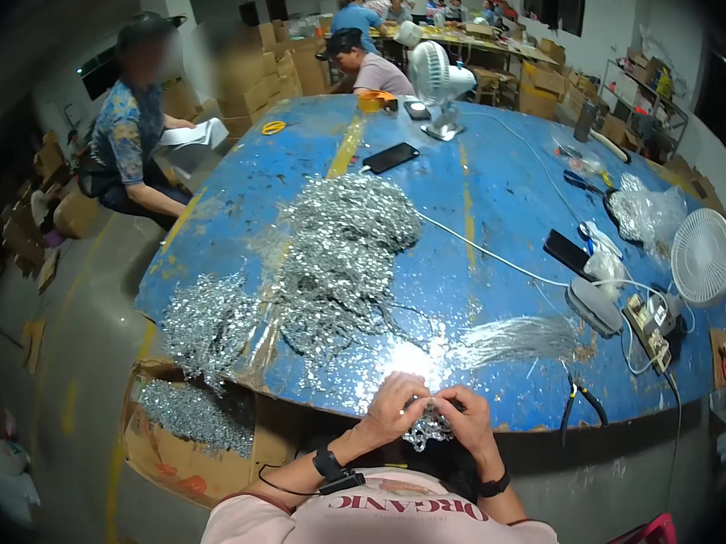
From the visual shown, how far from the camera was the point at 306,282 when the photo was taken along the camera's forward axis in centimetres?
49.9

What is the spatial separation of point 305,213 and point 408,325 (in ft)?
0.951

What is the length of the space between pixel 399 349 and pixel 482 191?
0.484m

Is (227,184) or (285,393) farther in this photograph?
(227,184)

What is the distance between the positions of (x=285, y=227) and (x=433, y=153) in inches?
19.52

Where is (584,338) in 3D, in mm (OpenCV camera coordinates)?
(460, 140, 431)

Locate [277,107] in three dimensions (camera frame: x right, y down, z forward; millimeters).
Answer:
(-410, -801, 1142)

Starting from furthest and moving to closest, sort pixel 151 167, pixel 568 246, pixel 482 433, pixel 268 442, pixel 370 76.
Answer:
pixel 370 76 → pixel 151 167 → pixel 268 442 → pixel 568 246 → pixel 482 433

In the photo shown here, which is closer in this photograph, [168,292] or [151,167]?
[168,292]

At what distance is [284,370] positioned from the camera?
0.459 meters

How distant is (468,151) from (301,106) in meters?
0.778

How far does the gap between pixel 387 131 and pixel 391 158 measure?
17.0 cm

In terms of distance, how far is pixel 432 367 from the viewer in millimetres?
448

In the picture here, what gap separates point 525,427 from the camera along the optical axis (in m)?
0.366

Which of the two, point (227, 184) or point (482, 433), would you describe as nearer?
point (482, 433)

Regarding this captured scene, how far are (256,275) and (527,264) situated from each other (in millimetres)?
597

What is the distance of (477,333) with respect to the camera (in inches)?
18.44

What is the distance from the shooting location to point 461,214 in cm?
63.5

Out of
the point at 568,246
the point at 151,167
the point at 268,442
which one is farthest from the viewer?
the point at 151,167

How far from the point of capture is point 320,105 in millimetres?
1070

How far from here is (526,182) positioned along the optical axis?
69.4 centimetres

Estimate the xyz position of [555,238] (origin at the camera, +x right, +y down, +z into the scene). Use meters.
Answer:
(0.473, -0.081, 0.566)

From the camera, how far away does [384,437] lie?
33.8 centimetres
